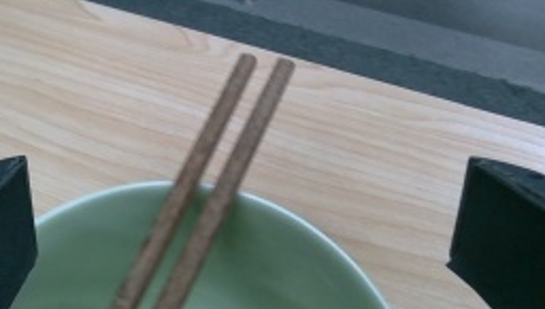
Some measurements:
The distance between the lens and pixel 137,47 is 295 millimeters.
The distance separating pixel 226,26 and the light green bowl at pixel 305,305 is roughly 1291 millimeters.
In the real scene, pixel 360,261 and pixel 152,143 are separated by 119 millimeters, point to point.
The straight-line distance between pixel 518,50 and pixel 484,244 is 1557 millimeters.
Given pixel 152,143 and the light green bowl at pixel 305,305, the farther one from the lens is pixel 152,143.
